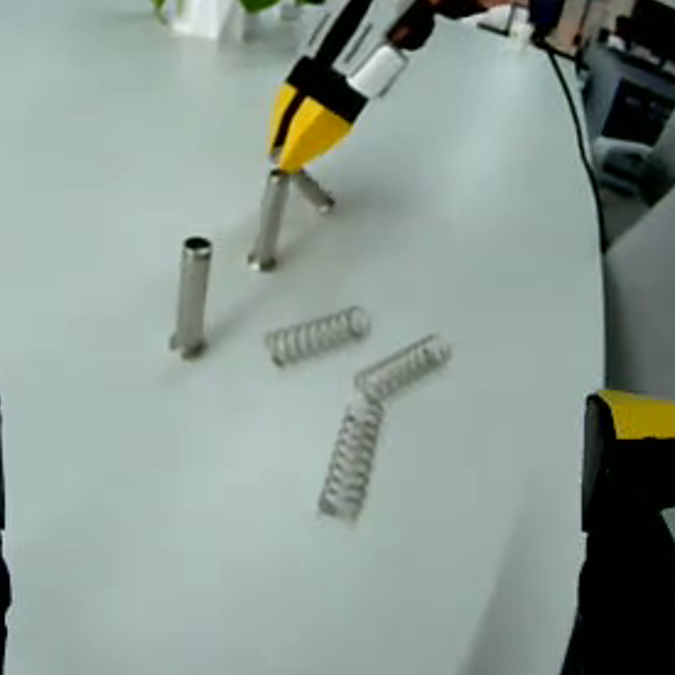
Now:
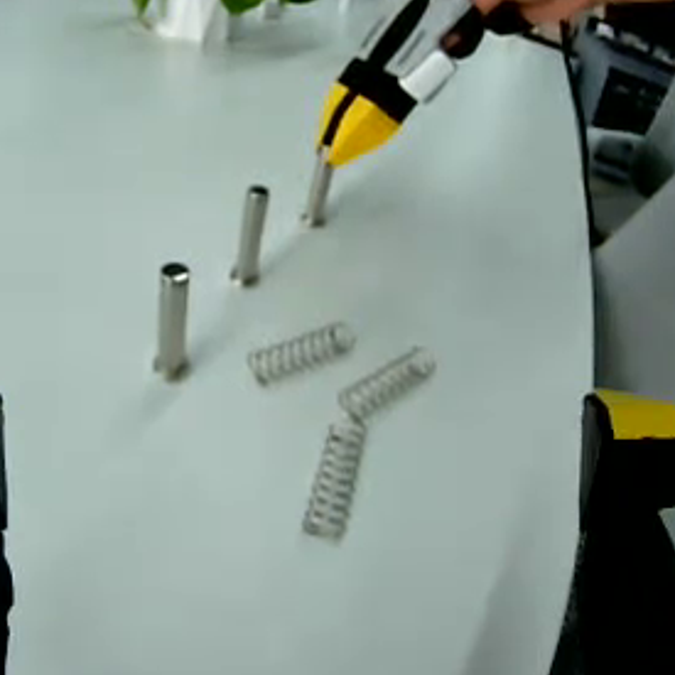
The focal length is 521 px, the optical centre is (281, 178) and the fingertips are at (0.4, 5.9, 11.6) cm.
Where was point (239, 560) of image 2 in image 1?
[253, 540]
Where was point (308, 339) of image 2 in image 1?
[325, 322]
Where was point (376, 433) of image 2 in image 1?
[393, 414]
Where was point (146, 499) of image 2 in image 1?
[159, 476]
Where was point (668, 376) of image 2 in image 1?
out of view
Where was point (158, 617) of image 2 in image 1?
[168, 596]
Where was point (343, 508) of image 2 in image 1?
[359, 487]
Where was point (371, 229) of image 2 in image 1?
[385, 220]
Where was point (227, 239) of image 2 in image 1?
[246, 222]
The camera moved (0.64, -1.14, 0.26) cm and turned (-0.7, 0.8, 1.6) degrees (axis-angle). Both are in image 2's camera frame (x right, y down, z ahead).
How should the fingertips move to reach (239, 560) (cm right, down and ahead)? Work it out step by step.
Match in image 1: (253, 540)
Lens distortion: too large to triangulate
Depth ≈ 14.6 cm
Right of the camera ≈ -1.5 cm
Down from the camera ≈ 13.4 cm
Offset = (right, down, depth) - fingertips = (-1.5, 13.4, 14.6) - (0.4, 5.9, 11.6) = (-1.9, 7.5, 3.0) cm
Between the fingers? no
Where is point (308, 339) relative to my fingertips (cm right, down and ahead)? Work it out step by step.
Match in image 1: (325, 322)
Lens distortion: small
With the camera's turn undone = (325, 322) rotated by (0.7, -0.8, -1.6) degrees = (321, 314)
Shift in y = 314 - 339 = -25 px
Pixels from centre = 314 - 178 = 136 px
Depth = (focal length × move down - pixels from centre × move ahead) / shift = (521 × (-1.14) - 136 × 0.26) / (-25) = (-593.94 - 35.36) / (-25) = -629.3 / (-25) = 25.2 cm
Right of the camera ≈ 1.3 cm
Down from the camera ≈ 8.1 cm
Offset = (right, down, depth) - fingertips = (1.3, 8.1, 25.2) - (0.4, 5.9, 11.6) = (0.9, 2.2, 13.6) cm
Between the fingers? no
